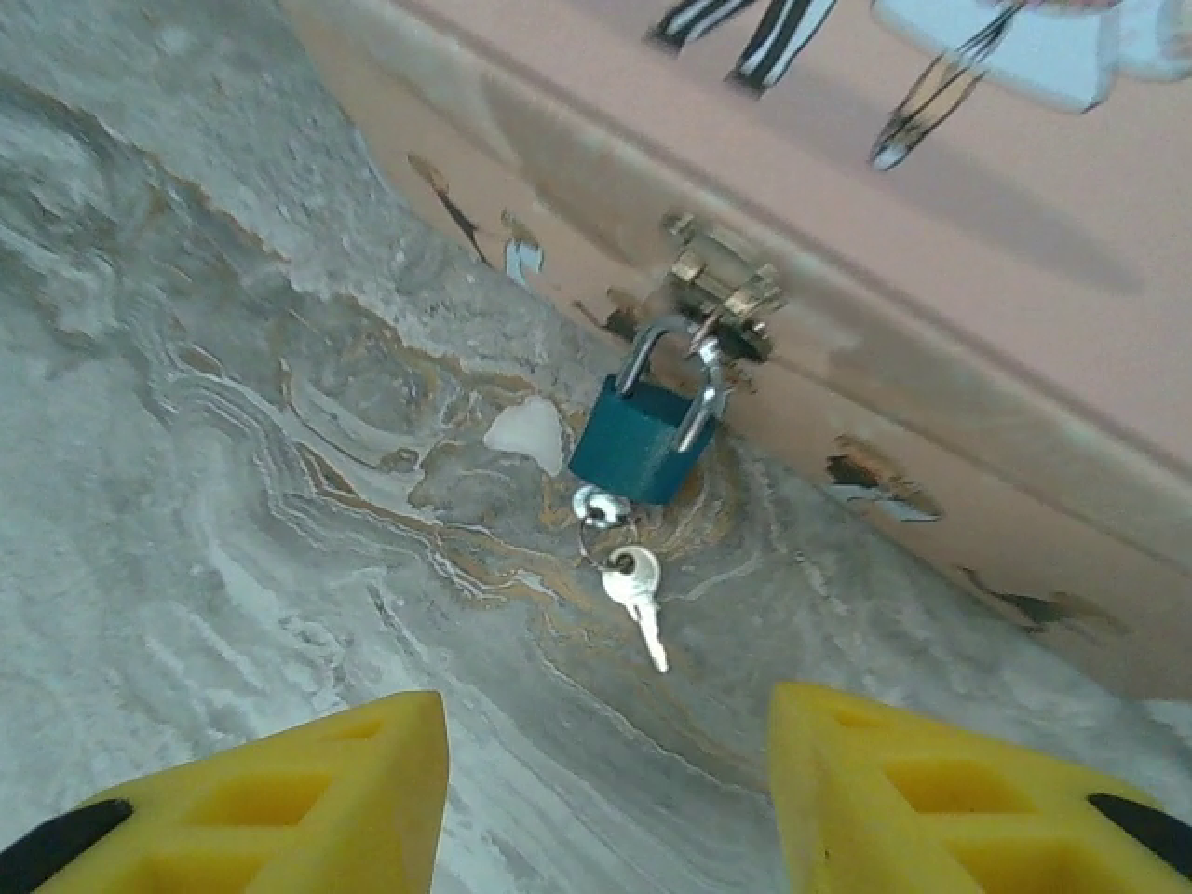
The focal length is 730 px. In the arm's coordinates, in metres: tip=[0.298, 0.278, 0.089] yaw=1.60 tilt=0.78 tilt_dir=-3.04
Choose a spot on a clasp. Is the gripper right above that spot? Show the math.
Clasp: at (719, 298)
Going straight down, the gripper lands at: (631, 713)
Error right in the picture ≈ 0.020 m
Error up in the picture ≈ 0.065 m
Picture right, in the arm's axes = (cos(yaw), sin(yaw)) = (cos(1.60), sin(1.60)) = (-0.029, 1.000)
Picture up, in the arm's axes = (-sin(yaw), cos(yaw)) = (-1.000, -0.029)
Move = error right × picture right + error up × picture up = 0.020 × (-0.029, 1.000) + 0.065 × (-1.000, -0.029) = (-0.066, 0.018) m
Target = tip + move = (0.298, 0.278) + (-0.066, 0.018) = (0.232, 0.296) m
Distance to move = √((-0.066)² + 0.018²) = 0.068 m
Lined up (within 0.02 m)? 0.068 ≥ 0.02, so no
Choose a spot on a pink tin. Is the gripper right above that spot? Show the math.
Pink tin: at (969, 224)
Going straight down, the gripper lands at: (631, 713)
Error right in the picture ≈ 0.052 m
Error up in the picture ≈ 0.063 m
Picture right, in the arm's axes = (cos(yaw), sin(yaw)) = (cos(1.60), sin(1.60)) = (-0.029, 1.000)
Picture up, in the arm's axes = (-sin(yaw), cos(yaw)) = (-1.000, -0.029)
Move = error right × picture right + error up × picture up = 0.052 × (-0.029, 1.000) + 0.063 × (-1.000, -0.029) = (-0.065, 0.050) m
Target = tip + move = (0.298, 0.278) + (-0.065, 0.050) = (0.233, 0.328) m
Distance to move = √((-0.065)² + 0.050²) = 0.082 m
Lined up (within 0.02 m)? 0.082 ≥ 0.02, so no
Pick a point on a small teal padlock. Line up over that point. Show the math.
Small teal padlock: at (639, 438)
Going straight down, the gripper lands at: (631, 713)
Error right in the picture ≈ 0.005 m
Error up in the picture ≈ 0.053 m
Picture right, in the arm's axes = (cos(yaw), sin(yaw)) = (cos(1.60), sin(1.60)) = (-0.029, 1.000)
Picture up, in the arm's axes = (-sin(yaw), cos(yaw)) = (-1.000, -0.029)
Move = error right × picture right + error up × picture up = 0.005 × (-0.029, 1.000) + 0.053 × (-1.000, -0.029) = (-0.053, 0.003) m
Target = tip + move = (0.298, 0.278) + (-0.053, 0.003) = (0.245, 0.281) m
Distance to move = √((-0.053)² + 0.003²) = 0.053 m
Lined up to begin with (within 0.02 m)? 0.053 ≥ 0.02, so no
